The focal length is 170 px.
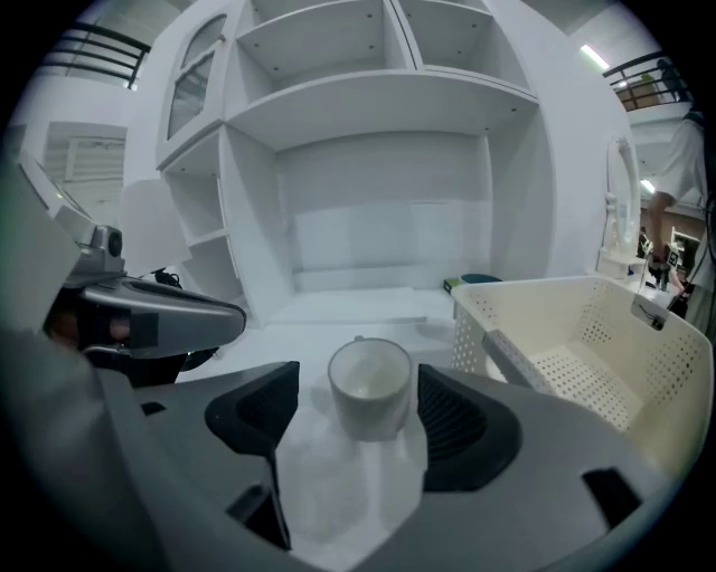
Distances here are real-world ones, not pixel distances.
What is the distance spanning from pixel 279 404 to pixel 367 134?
24.47 inches

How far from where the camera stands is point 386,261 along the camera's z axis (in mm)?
544

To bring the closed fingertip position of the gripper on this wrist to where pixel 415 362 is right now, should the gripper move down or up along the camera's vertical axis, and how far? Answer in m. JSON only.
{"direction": "down", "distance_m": 0.078}

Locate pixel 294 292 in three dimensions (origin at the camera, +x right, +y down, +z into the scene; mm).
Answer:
(-226, 32, 576)

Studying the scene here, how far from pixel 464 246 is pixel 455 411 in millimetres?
572

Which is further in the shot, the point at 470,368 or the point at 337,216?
the point at 337,216

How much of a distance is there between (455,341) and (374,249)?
408mm

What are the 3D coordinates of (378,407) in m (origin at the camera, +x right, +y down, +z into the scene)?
(0.017, 0.104, 0.122)

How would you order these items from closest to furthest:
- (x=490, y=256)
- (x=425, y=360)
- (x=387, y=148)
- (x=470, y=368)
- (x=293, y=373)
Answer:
1. (x=293, y=373)
2. (x=470, y=368)
3. (x=425, y=360)
4. (x=387, y=148)
5. (x=490, y=256)

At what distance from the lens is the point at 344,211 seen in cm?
50.8

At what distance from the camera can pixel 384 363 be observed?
0.151 metres

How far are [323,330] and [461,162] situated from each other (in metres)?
0.629

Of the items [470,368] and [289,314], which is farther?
[289,314]

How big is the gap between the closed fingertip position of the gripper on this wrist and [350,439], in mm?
134

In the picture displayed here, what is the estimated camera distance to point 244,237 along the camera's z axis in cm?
34.2

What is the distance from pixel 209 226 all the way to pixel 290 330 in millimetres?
495

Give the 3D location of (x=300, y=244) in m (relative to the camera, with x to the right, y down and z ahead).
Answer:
(-0.202, -0.135, 0.559)

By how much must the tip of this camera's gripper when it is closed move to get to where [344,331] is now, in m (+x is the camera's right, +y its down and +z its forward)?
(-0.025, 0.053, 0.254)

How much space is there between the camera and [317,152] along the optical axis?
448 millimetres

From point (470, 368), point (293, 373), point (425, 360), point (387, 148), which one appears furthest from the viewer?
point (387, 148)

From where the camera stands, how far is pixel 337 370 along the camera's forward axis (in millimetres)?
148

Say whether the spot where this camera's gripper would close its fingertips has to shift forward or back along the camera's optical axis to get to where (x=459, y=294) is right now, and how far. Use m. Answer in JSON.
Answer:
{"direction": "forward", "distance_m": 0.054}

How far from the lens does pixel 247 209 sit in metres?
0.348

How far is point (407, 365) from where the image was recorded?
0.145 m

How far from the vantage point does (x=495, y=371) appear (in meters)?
0.096

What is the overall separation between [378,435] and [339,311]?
1.034ft

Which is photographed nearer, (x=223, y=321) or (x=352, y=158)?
(x=223, y=321)
